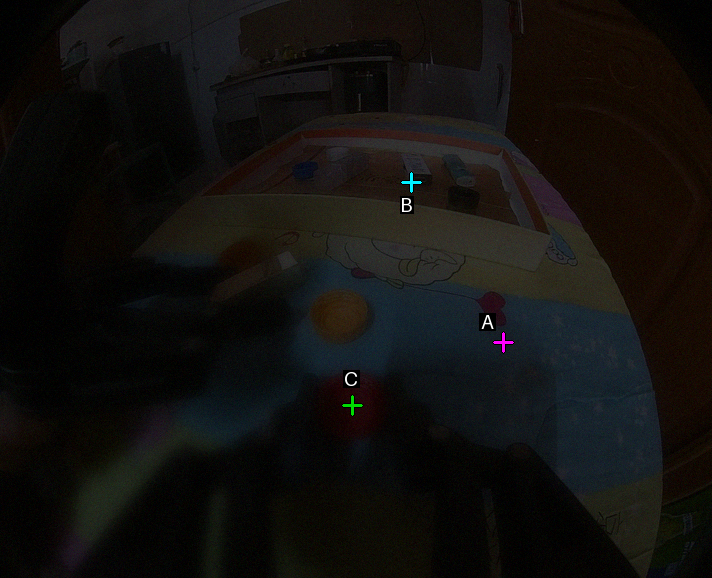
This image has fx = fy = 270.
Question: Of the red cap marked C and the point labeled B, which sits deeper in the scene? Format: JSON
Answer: {"result": "point labeled B"}

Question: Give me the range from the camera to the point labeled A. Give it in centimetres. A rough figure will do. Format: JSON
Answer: {"result_cm": 14}

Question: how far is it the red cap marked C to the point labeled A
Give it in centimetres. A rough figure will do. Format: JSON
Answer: {"result_cm": 9}

